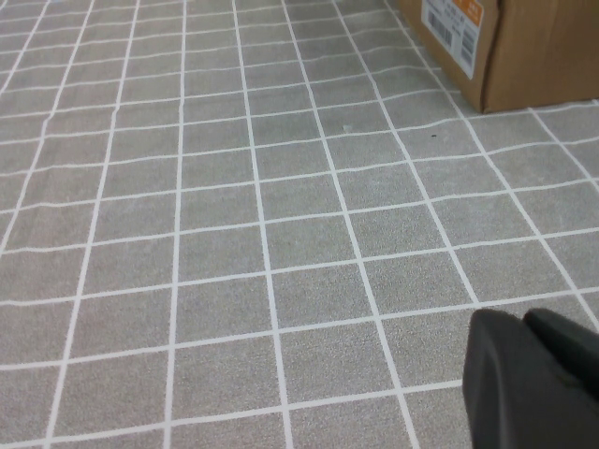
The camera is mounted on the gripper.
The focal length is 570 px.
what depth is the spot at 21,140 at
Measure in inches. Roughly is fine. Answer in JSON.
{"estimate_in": 16}
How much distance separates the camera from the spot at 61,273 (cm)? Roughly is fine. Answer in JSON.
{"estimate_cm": 31}
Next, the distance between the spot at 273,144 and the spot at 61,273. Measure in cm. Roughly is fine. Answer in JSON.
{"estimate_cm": 16}
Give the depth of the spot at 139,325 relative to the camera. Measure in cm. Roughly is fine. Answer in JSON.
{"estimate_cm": 28}
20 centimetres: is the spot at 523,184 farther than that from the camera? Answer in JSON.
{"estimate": true}
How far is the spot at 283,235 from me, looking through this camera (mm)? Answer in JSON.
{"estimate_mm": 318}
